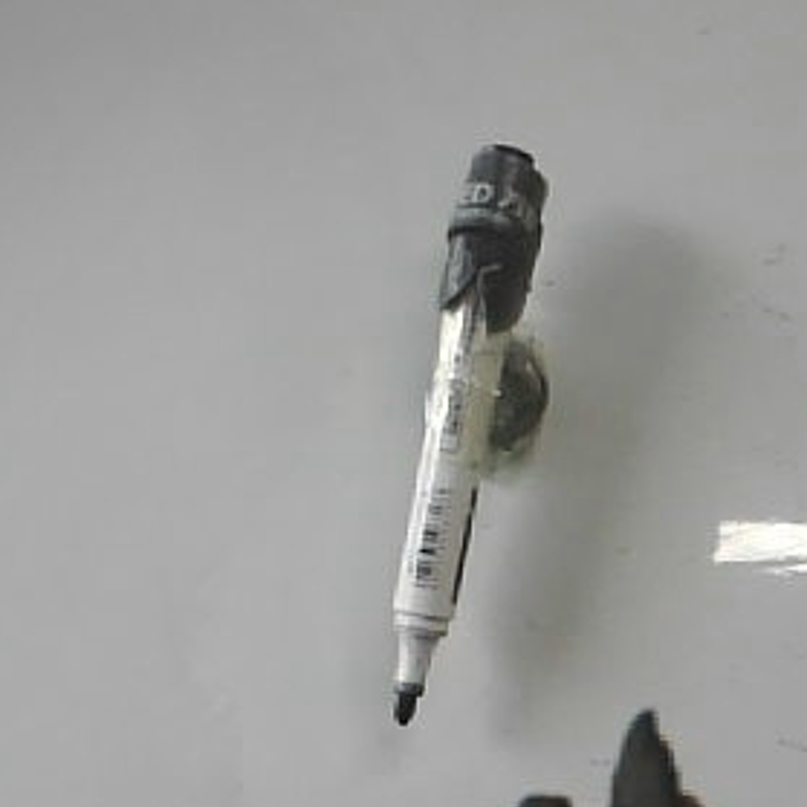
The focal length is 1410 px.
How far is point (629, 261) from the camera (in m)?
0.357
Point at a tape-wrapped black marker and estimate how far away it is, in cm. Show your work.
Pixel: (493, 232)
Edges: (481, 290), (516, 149)
Span in the image = sqrt((516 - 481)**2 + (290 - 149)**2) = 145 px
Real span ~ 3.3 cm
Distance from the camera = focal length * real span / span in the image = 1410 * 3.3 / 145 = 32.1 cm
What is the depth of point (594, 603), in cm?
35.3
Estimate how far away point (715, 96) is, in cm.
35.9
